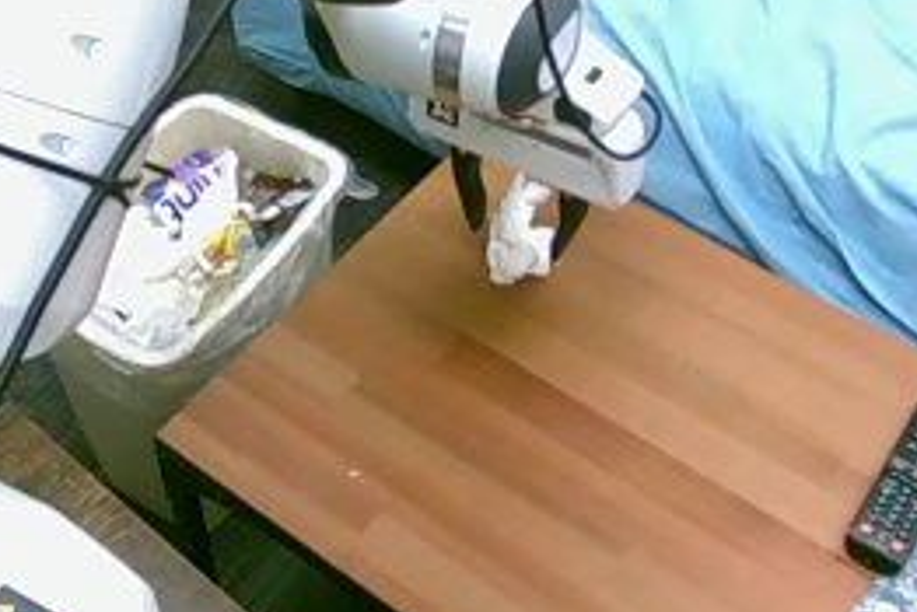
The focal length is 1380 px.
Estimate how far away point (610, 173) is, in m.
1.04
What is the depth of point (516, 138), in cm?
108.6
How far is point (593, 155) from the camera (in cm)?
104.5
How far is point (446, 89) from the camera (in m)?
0.93
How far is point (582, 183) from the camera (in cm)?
106.9
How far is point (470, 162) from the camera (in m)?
1.15
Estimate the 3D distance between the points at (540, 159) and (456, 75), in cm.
19.3
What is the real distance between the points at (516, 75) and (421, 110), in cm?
24.2
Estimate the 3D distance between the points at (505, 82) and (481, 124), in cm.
20.1
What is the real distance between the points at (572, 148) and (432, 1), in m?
0.21
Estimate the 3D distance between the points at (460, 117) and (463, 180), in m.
0.07
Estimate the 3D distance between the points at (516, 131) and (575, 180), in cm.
6.0
